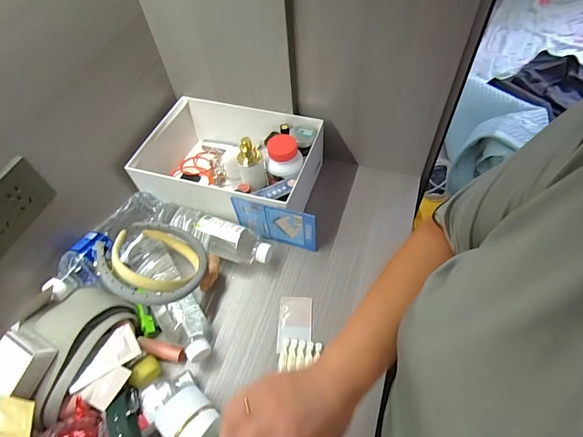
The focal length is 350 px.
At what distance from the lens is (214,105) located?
0.698 meters

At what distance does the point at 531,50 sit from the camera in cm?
129.2

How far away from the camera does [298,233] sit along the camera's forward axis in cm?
58.2

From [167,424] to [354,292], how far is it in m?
0.322

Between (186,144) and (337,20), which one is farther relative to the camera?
(186,144)

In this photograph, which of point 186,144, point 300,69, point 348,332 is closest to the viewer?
point 348,332

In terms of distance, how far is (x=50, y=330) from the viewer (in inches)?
18.06

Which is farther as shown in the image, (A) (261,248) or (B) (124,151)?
(B) (124,151)

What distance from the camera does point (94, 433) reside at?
0.422 meters

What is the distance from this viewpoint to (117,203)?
62.8 cm

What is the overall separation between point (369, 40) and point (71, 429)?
684mm

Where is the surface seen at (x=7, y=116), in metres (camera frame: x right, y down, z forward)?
(-0.401, -0.145, 0.499)

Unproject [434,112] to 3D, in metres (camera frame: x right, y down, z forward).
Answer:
(0.273, -0.204, 0.677)

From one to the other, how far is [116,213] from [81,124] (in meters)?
0.154

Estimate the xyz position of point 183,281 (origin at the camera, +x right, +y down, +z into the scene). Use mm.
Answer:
(-157, 92, 515)

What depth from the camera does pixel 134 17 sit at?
572 millimetres

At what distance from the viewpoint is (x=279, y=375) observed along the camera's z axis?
0.334 meters

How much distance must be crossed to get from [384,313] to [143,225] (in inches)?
16.18

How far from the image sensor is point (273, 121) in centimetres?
67.2

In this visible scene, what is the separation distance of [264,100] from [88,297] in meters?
0.440

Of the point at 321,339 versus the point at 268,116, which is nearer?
the point at 321,339

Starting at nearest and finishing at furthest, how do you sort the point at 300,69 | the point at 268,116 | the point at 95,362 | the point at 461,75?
the point at 95,362
the point at 461,75
the point at 300,69
the point at 268,116

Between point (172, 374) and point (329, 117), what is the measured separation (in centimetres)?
50.7
